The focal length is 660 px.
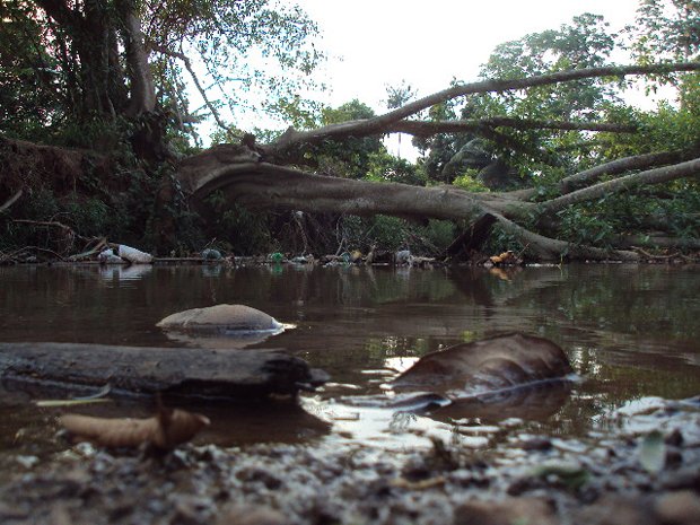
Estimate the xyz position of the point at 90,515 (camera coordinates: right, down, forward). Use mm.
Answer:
(-314, 306, 795)

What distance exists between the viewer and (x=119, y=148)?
11.0 metres

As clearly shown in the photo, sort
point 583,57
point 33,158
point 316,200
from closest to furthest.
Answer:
point 33,158 < point 316,200 < point 583,57

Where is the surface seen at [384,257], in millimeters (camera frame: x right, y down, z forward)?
(573, -75, 10945)

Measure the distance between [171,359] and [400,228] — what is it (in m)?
11.5

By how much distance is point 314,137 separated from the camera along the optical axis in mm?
12078

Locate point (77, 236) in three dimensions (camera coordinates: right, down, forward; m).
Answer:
(-4.02, -0.38, 9.69)

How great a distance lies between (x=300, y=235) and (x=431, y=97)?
11.6ft

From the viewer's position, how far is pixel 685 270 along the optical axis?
24.5 ft

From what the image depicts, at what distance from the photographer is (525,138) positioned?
12047 millimetres

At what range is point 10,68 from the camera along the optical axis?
12078 millimetres

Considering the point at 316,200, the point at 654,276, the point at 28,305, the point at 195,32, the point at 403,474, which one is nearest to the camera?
the point at 403,474

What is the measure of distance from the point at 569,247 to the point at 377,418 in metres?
8.52

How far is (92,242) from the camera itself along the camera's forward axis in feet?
32.4

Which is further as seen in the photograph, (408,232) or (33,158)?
(408,232)

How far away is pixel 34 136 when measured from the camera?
11.1 m

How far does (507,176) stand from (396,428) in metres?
25.9

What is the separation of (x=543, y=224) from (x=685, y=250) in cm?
200

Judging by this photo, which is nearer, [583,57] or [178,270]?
[178,270]

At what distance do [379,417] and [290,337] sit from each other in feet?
3.76

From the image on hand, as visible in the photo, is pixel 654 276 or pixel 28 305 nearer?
pixel 28 305

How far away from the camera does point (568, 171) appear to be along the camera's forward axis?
13109mm

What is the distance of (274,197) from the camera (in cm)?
1157
